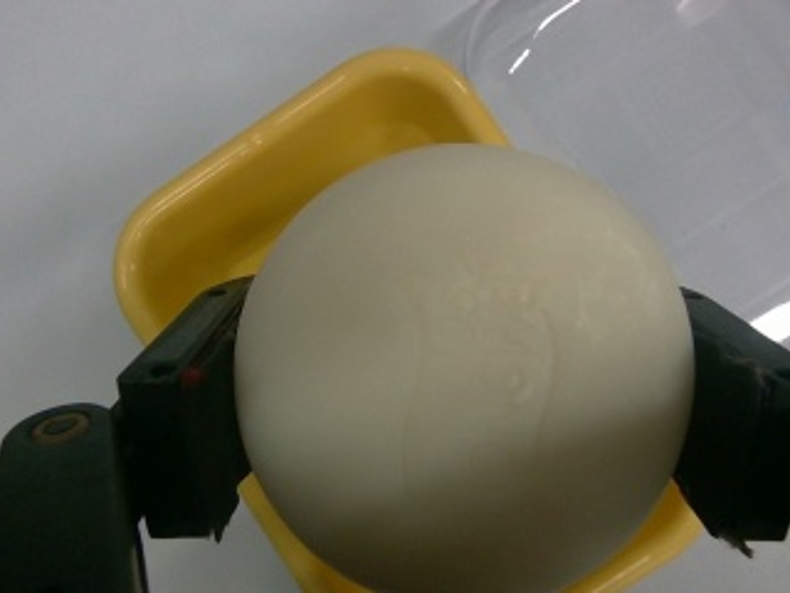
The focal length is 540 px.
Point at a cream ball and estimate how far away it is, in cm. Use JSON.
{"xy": [465, 359], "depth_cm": 7.0}
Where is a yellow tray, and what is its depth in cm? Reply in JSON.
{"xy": [391, 105], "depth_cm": 12.4}
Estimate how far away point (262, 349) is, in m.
0.08
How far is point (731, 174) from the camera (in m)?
0.15
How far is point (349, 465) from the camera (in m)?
0.07
